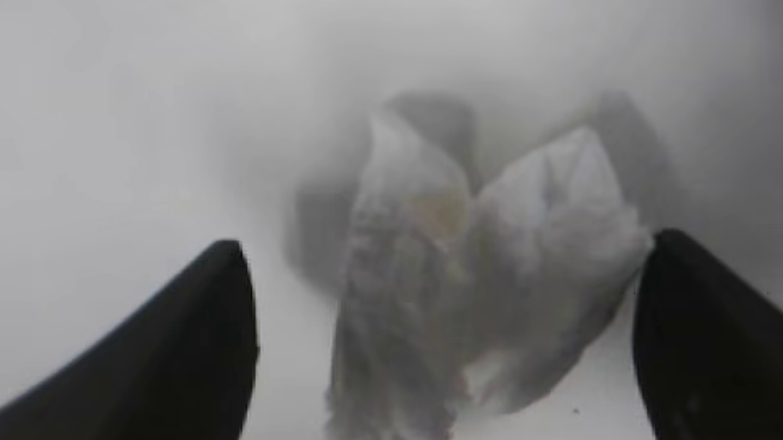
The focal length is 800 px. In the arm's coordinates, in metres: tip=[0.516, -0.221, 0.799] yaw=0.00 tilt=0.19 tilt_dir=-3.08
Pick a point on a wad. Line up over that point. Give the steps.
Wad: pixel (467, 295)
Spot straight below the gripper: (448, 302)
Gap right in the picture ≈ 0.003 m
Gap up in the picture ≈ 0.001 m
Picture right, in the arm's axes = (cos(yaw), sin(yaw)) = (cos(0.00), sin(0.00)) = (1.000, 0.000)
Picture up, in the arm's axes = (-sin(yaw), cos(yaw)) = (0.000, 1.000)
Move = gap right × picture right + gap up × picture up = 0.003 × (1.000, 0.000) + 0.001 × (0.000, 1.000) = (0.003, 0.001) m
New position = tip + move = (0.516, -0.221) + (0.003, 0.001) = (0.519, -0.220) m
Length of the move = √(0.003² + 0.001²) = 0.003 m
Lined up already (within 0.02 m)? 0.003 < 0.02, so yes
